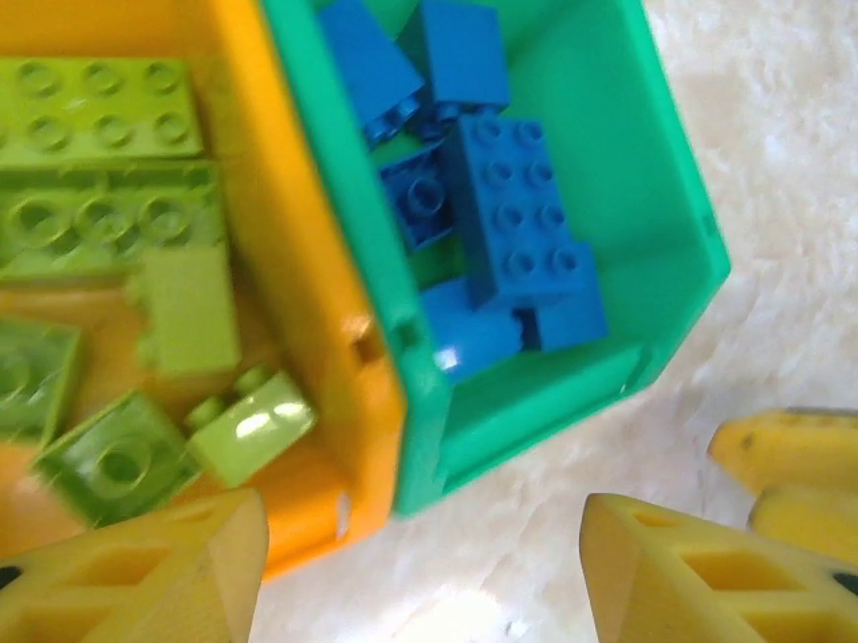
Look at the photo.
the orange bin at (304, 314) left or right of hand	Left
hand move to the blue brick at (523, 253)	Right 3.1 centimeters, up 2.0 centimeters, forward 8.9 centimeters
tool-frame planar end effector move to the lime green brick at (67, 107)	Left 10.3 centimeters, up 6.3 centimeters
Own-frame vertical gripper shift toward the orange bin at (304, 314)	Up
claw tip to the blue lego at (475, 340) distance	9.2 centimeters
